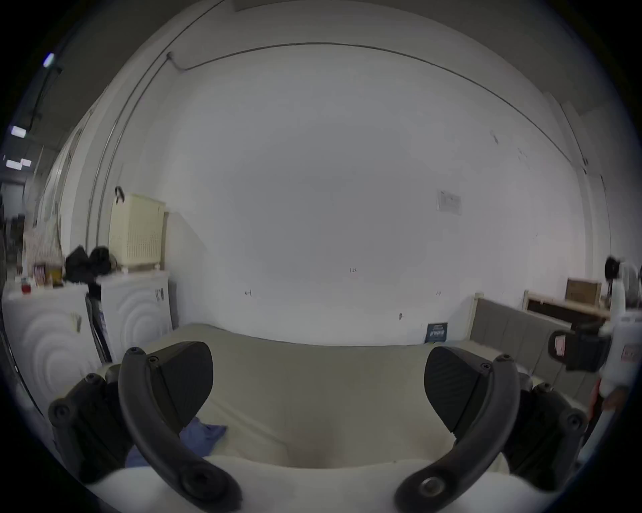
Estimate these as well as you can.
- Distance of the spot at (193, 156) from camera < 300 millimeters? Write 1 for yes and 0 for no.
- 0
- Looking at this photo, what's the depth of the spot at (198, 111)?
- 636 millimeters
